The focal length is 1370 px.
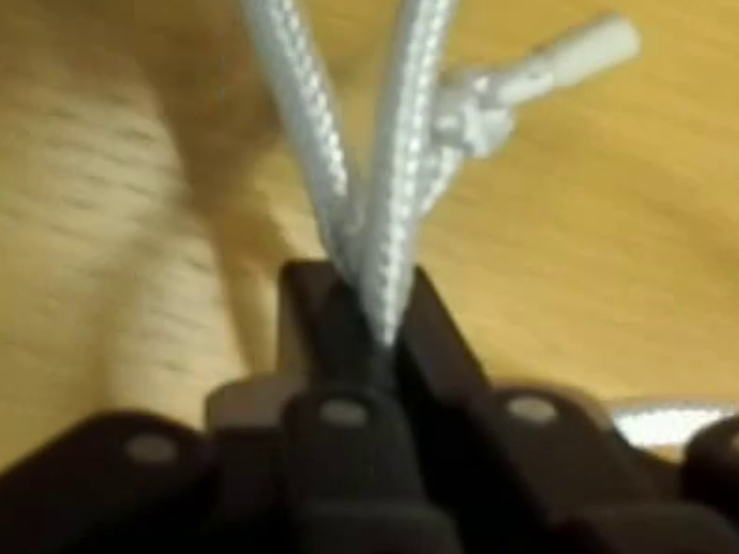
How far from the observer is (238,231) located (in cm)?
20.6

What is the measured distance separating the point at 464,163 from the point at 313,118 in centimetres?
4.3

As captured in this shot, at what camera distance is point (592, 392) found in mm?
237

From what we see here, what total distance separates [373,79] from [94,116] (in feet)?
0.13

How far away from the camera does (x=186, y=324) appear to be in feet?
0.69

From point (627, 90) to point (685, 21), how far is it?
13mm

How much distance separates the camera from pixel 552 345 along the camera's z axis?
23.1 cm

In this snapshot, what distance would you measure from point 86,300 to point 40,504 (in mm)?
98

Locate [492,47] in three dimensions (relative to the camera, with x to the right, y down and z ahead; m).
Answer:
(0.017, -0.033, 0.203)

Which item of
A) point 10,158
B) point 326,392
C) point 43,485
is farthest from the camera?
point 10,158

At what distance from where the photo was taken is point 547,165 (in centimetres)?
21.5

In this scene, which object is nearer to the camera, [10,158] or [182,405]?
[10,158]

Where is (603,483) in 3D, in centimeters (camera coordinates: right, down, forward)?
(1.9, 1.7, 12.4)

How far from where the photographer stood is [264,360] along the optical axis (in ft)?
0.71

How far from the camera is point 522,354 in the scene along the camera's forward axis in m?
0.23

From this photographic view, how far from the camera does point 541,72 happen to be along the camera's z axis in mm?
203

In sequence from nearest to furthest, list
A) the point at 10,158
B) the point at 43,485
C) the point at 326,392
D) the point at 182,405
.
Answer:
the point at 43,485 → the point at 326,392 → the point at 10,158 → the point at 182,405

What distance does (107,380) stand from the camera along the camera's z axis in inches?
8.38

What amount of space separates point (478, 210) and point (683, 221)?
0.109ft

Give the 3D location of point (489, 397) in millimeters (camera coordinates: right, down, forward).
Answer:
(11, 11, 138)

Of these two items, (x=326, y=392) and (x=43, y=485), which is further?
(x=326, y=392)
